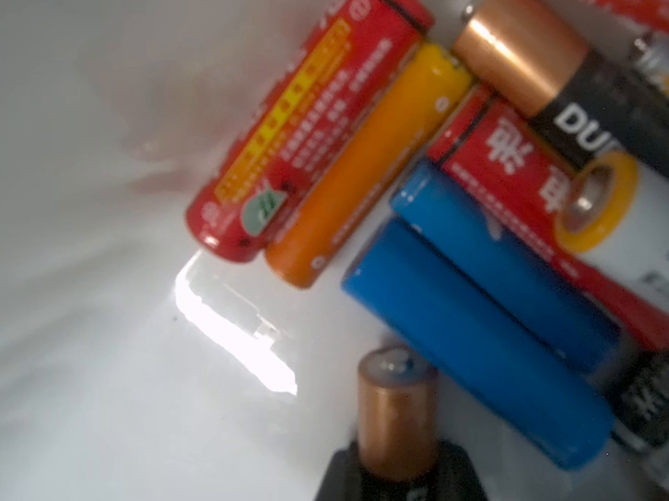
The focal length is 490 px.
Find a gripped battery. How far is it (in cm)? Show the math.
Pixel: (396, 415)
Opposite edges: (365, 477), (431, 476)
Size in pixels = sqrt((431 - 365)**2 + (477 - 476)**2) = 66 px
Actual size ~ 1.2 cm
Distance from the camera = focal length * actual size / size in pixels = 490 * 1.2 / 66 = 8.9 cm
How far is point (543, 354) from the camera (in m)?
0.081
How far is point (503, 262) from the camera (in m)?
0.080
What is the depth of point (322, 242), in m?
0.081
